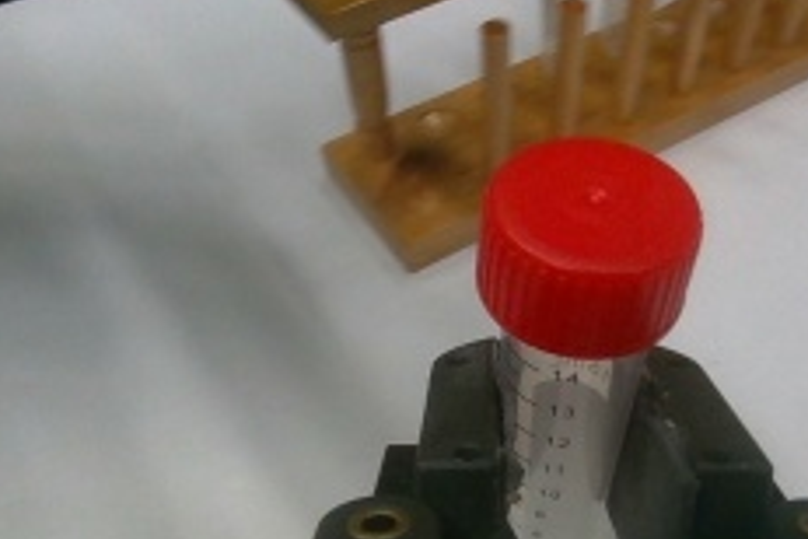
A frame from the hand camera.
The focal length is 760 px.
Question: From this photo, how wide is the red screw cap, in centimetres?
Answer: 1.7 cm

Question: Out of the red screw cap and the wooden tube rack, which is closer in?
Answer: The red screw cap

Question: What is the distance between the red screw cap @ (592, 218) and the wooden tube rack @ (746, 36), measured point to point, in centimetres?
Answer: 28.7 cm

